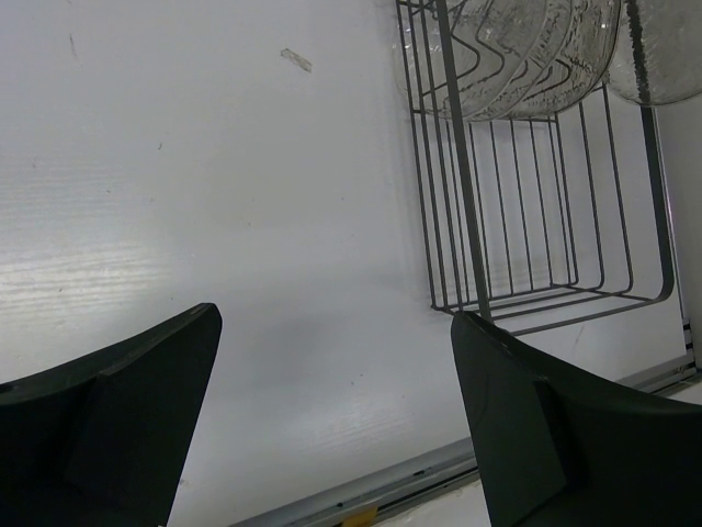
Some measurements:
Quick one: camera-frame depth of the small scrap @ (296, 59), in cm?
38.6 cm
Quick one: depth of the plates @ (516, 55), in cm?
35.8 cm
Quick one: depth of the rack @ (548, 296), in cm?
50.4 cm
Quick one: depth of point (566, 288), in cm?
51.7 cm
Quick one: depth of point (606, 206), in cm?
56.2 cm
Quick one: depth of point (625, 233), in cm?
57.1 cm
